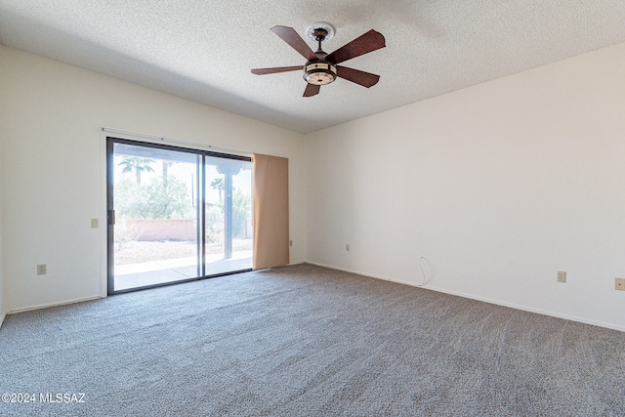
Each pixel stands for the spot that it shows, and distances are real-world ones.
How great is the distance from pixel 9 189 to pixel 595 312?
5984 mm

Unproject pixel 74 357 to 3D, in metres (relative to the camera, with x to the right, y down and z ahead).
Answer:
(-1.76, 1.11, 2.01)

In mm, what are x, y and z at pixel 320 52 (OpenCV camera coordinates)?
(69, -1291, 2236)

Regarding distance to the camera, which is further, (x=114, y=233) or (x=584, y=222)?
(x=114, y=233)

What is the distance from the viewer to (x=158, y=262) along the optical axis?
3971mm

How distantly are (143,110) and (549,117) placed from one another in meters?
4.84

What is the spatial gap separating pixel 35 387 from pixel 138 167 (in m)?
2.69

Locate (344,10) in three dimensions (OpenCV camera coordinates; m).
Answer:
(0.25, -1.58, 2.16)

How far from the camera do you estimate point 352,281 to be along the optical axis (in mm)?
4156

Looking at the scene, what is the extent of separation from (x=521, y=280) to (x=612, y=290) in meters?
0.69

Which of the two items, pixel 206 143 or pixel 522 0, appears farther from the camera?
pixel 206 143

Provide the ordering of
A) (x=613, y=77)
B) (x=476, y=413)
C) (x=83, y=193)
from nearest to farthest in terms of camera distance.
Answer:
1. (x=476, y=413)
2. (x=613, y=77)
3. (x=83, y=193)

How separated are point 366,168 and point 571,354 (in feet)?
10.7

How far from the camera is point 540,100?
2.94 metres

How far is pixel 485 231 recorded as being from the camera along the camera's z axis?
332cm

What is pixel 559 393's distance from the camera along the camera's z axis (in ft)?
5.41

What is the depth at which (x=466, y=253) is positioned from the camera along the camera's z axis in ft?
11.4

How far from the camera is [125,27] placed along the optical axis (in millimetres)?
2389

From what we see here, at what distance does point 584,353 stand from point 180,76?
4744mm

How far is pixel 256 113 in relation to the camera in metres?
4.51

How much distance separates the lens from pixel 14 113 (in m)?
2.79

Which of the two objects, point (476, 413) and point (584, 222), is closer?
point (476, 413)

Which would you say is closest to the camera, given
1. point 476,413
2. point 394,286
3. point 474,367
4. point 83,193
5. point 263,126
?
point 476,413
